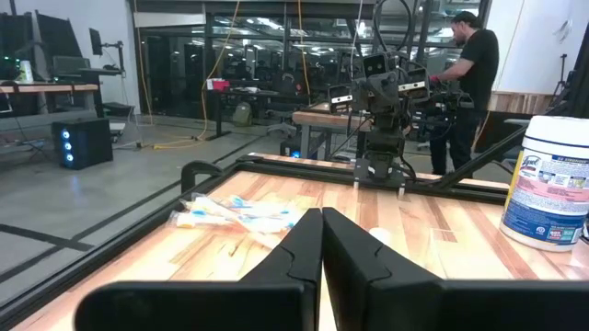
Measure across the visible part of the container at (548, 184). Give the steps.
Physical span ≈ 21.5 cm
Edge pixels: (536, 247), (569, 118)
Span in pixels = √((569 - 536)² + (247 - 118)²) = 133 px
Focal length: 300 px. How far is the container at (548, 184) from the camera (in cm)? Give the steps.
Distance from the camera = focal length × physical span / span in pixels = 300 × 21.5 / 133 = 48.5 cm
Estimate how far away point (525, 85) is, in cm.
433.1
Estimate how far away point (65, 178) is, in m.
2.863
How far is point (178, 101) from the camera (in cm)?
525.2
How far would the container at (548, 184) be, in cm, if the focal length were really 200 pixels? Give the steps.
Distance from the camera = focal length × physical span / span in pixels = 200 × 21.5 / 133 = 32.3 cm
